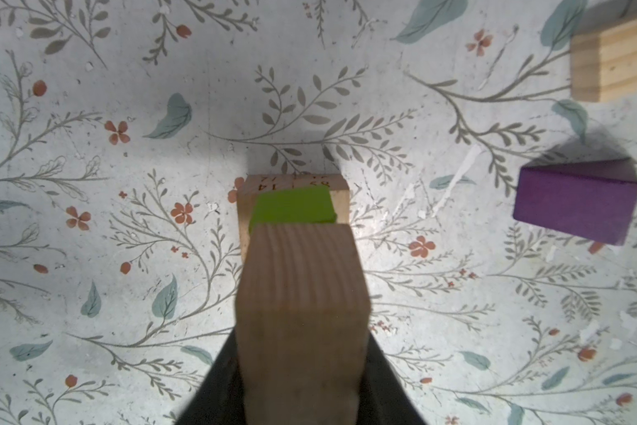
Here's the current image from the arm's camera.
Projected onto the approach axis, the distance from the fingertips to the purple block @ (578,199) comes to 5.2 centimetres.
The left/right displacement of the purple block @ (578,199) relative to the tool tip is 13.5 centimetres right.
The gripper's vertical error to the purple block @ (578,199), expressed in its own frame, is 1.6 centimetres up.
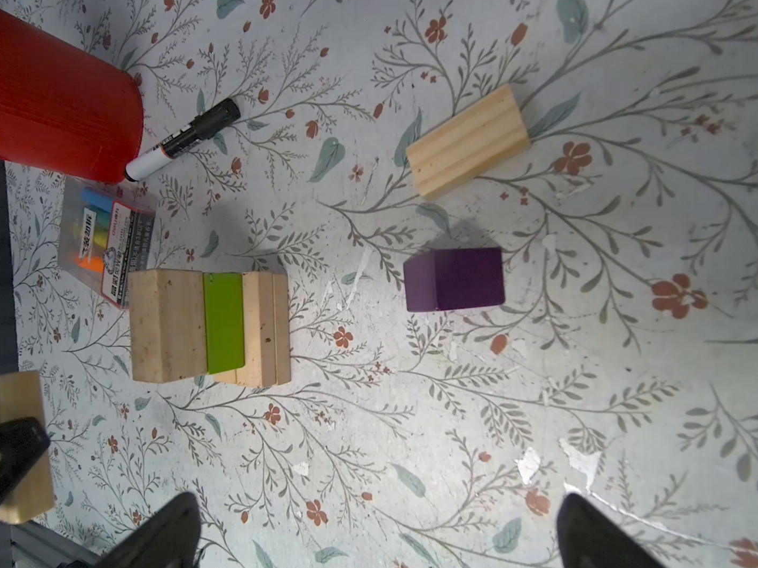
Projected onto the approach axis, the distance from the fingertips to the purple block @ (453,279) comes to 10.9 centimetres.
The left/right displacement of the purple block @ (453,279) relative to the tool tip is 4.0 centimetres right.
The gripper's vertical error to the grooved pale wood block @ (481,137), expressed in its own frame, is 7.8 centimetres up.
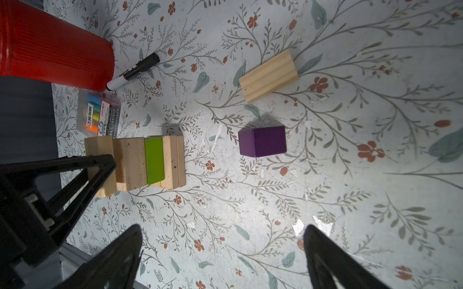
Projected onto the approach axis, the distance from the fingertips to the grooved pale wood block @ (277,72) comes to 12.4 centimetres.
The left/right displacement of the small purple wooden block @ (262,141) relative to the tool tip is 4.5 centimetres right.
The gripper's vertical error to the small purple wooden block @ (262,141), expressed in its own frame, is 0.7 centimetres up.
